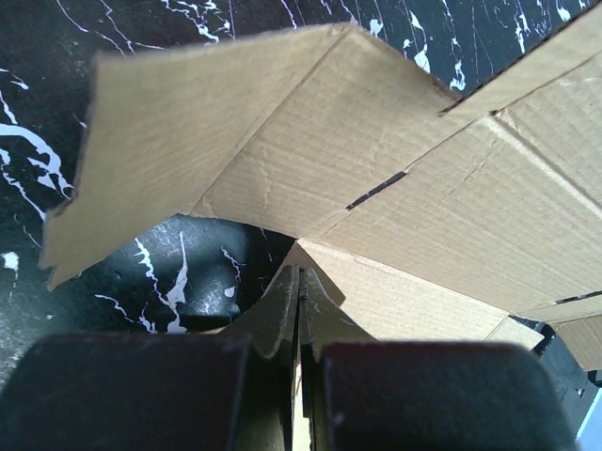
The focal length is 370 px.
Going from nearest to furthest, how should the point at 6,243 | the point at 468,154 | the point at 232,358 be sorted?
the point at 232,358 → the point at 468,154 → the point at 6,243

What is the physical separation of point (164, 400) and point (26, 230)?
14.8cm

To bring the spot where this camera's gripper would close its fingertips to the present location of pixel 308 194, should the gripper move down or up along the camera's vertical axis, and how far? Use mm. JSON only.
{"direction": "up", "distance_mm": 32}

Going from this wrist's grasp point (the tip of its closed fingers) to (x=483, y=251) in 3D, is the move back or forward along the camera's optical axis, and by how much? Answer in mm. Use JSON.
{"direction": "forward", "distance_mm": 26}

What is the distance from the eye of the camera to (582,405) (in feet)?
1.30

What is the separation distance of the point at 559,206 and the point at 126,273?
0.18m

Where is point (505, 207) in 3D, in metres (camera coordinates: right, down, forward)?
(0.079, -0.008, 0.141)

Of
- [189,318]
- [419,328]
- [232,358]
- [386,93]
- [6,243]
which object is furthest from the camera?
[419,328]

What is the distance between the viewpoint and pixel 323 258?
17.8 cm

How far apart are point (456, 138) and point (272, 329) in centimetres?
7.6

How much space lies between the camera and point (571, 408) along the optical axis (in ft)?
1.26

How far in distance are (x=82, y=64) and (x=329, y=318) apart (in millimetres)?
147

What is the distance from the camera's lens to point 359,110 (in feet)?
0.32

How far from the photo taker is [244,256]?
0.624ft

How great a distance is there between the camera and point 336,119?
0.332 feet

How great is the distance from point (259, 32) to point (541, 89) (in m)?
0.15

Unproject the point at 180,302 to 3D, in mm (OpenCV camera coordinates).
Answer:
(-58, 35, 173)

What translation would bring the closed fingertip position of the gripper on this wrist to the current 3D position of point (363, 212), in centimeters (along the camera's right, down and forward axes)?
(2.6, -2.6, -0.1)

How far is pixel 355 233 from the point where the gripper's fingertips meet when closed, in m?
0.03

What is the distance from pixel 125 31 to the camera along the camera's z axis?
0.524ft

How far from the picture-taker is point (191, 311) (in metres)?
0.18

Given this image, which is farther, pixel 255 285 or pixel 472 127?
pixel 255 285

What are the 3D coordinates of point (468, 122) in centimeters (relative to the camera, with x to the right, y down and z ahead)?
(4.6, -2.9, 10.1)

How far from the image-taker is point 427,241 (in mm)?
167

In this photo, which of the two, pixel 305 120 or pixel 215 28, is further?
pixel 215 28

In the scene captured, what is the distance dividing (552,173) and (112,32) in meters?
0.18
